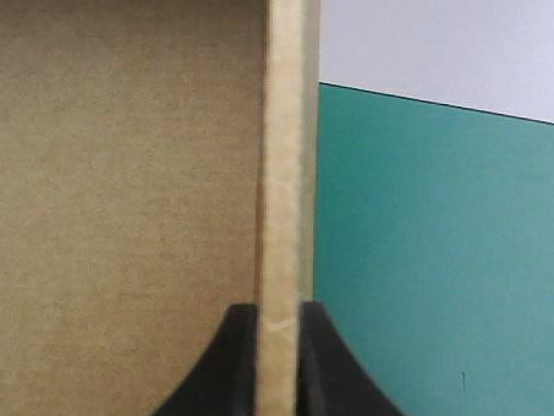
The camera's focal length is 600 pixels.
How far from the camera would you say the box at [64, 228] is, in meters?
0.172 meters
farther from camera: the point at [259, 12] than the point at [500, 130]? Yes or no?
no
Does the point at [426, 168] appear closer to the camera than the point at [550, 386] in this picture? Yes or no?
no
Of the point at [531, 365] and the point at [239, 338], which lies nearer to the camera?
the point at [239, 338]
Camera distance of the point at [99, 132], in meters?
0.173 meters
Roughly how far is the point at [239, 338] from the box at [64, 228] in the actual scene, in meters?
0.090 meters
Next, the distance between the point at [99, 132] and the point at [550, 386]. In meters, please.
0.331 meters
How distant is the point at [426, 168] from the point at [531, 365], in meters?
0.162 meters
